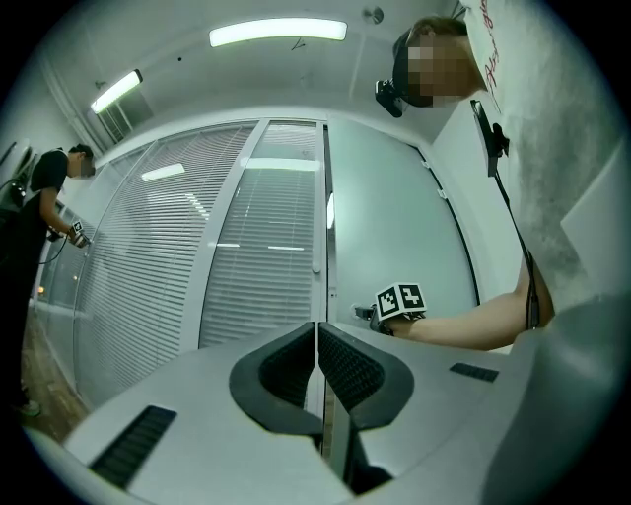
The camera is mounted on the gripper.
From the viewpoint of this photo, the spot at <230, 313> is 17.9 in away.
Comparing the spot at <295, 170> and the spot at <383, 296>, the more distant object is the spot at <295, 170>.
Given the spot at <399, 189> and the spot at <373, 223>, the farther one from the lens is the spot at <399, 189>.
